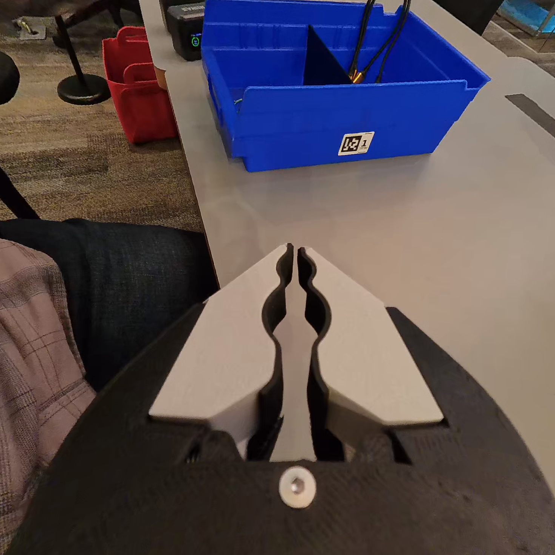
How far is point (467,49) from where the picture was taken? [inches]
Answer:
approximately 25.1 inches
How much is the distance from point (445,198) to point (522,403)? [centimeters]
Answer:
approximately 24.2 centimeters
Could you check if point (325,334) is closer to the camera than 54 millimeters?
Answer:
no
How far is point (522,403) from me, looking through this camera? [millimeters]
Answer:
approximately 240 millimeters
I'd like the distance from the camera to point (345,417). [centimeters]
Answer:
approximately 6.7 centimeters
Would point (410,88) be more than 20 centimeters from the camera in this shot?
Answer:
yes
